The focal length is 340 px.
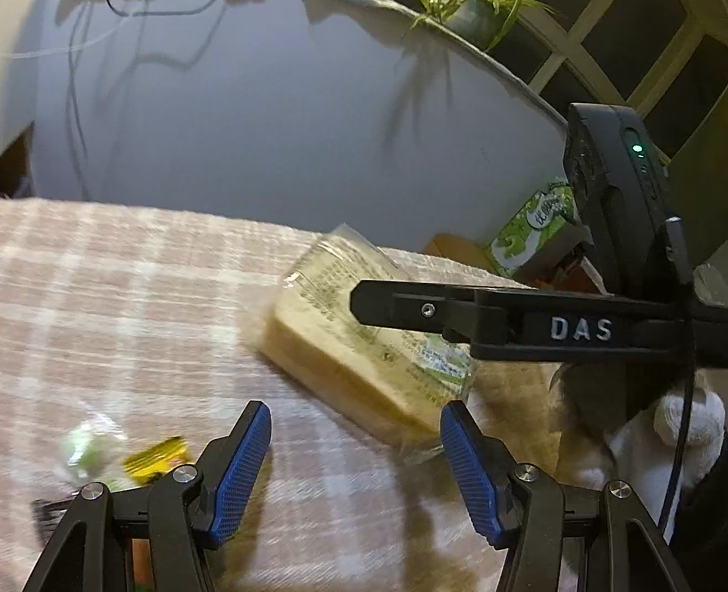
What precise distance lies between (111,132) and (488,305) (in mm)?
675

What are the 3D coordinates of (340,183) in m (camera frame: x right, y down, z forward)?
(-0.048, -0.233, 0.675)

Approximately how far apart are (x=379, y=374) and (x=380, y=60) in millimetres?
553

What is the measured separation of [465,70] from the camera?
512 mm

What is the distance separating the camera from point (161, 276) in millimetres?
160

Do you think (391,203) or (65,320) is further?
(391,203)

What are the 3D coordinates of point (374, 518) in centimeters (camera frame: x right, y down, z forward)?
(0.6, 10.3, 13.3)

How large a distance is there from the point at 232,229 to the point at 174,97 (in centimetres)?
44.4

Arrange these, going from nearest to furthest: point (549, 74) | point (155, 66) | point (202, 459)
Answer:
point (202, 459) → point (155, 66) → point (549, 74)

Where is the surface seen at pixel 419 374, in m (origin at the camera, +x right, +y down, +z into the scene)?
(0.027, 0.037, 0.157)

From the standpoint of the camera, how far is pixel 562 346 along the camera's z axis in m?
0.081

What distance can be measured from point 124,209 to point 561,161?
0.903 m

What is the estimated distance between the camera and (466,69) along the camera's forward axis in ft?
1.677

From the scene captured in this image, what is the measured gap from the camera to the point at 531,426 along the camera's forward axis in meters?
0.216

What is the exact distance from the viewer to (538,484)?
0.217ft

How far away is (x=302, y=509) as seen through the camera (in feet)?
0.401

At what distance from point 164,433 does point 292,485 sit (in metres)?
0.060

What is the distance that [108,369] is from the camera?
118mm

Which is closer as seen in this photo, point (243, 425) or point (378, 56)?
point (243, 425)

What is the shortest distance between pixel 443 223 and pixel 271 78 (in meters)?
0.534

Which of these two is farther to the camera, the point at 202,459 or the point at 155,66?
the point at 155,66

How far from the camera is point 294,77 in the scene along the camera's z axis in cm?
47.5

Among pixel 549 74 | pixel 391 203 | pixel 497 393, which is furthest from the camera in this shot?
pixel 549 74
